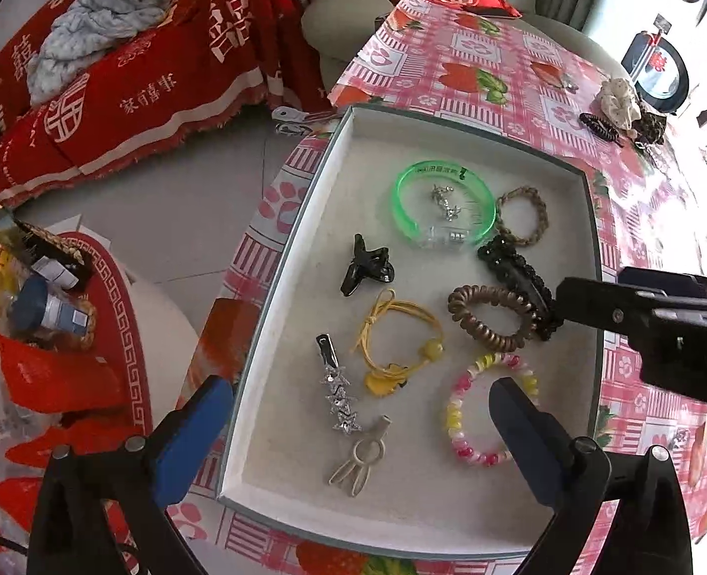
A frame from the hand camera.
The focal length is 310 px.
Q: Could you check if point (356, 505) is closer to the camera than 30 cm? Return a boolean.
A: True
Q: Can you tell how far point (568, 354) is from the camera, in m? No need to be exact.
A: Approximately 0.18 m.
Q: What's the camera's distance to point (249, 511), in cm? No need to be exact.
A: Approximately 13 cm.
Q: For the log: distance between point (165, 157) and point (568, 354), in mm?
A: Approximately 1282 mm.
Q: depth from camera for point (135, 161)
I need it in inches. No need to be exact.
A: Approximately 34 in.
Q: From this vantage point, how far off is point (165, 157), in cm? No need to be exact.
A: Approximately 94 cm.
